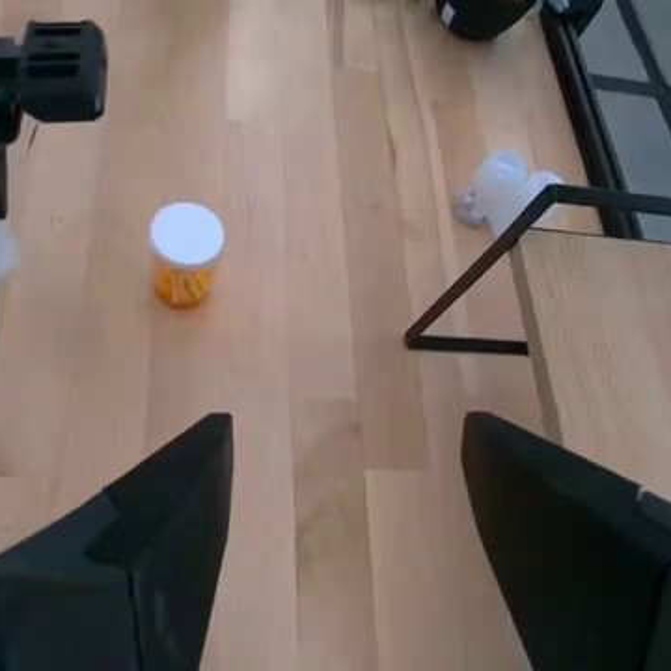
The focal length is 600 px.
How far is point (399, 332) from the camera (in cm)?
44.7
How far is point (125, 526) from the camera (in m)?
0.06
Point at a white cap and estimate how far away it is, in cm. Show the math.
Pixel: (187, 235)
Edge pixels: (152, 224), (222, 247)
Apparent size = √((222 - 152)² + (247 - 224)²) = 74 px
Physical size ≈ 4.5 cm
Distance from the camera = focal length × physical size / apparent size = 600 × 4.5 / 74 = 36.5 cm
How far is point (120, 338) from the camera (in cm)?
40.0
